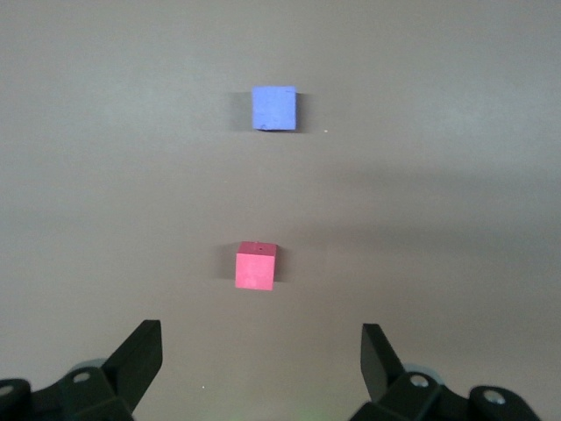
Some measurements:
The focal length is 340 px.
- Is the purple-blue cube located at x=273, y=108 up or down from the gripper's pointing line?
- Move the gripper up.
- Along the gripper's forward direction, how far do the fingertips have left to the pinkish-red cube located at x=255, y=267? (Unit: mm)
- It's 371 millimetres.
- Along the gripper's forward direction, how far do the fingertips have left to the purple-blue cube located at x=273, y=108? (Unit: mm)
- It's 337 millimetres.
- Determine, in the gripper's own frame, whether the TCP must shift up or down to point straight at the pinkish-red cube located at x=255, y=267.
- Move down.
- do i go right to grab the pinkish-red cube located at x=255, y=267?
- no
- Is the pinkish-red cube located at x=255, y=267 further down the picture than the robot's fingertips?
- No.
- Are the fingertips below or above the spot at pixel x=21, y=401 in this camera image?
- In the camera image, the fingertips are above the spot at pixel x=21, y=401.
